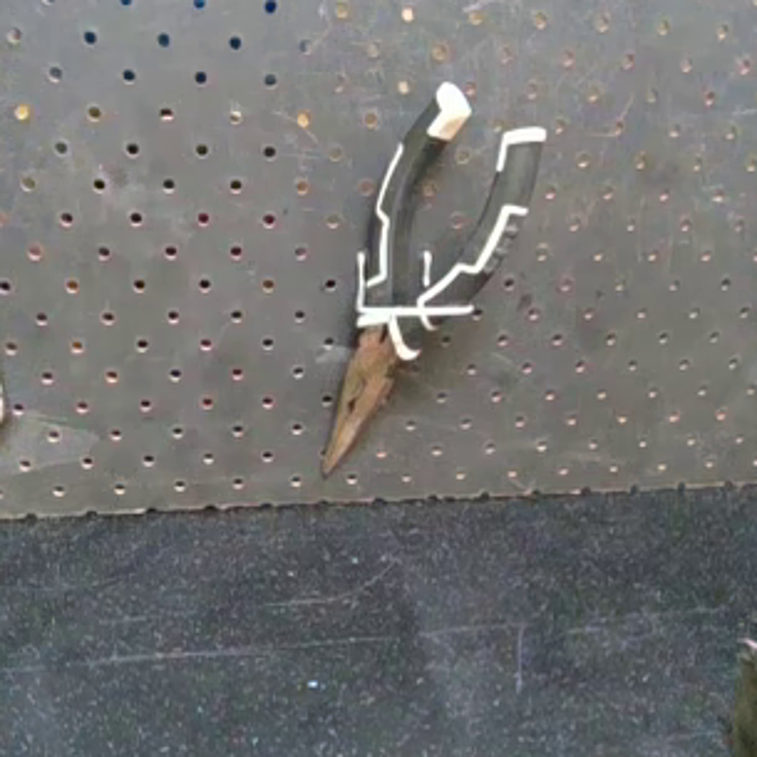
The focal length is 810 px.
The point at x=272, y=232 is 4.8 inches above the table.
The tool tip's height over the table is 6.0 inches.
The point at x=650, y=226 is 5.0 inches above the table.
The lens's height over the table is 9.2 inches.
